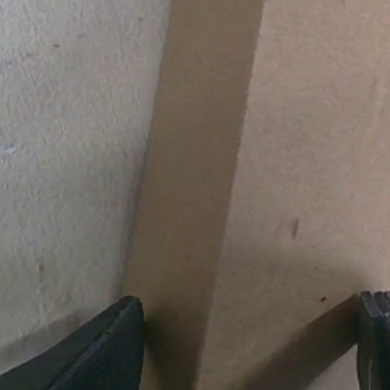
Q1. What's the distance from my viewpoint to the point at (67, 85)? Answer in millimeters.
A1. ~162 millimeters.

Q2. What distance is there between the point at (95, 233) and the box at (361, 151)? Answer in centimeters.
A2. ~6.8 centimeters.

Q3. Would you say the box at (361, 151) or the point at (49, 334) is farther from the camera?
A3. The point at (49, 334).

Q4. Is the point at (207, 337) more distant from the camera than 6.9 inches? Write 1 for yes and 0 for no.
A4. 0

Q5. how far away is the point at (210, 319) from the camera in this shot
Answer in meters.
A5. ~0.129 meters.

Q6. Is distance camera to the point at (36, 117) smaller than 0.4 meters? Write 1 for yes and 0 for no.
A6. 1

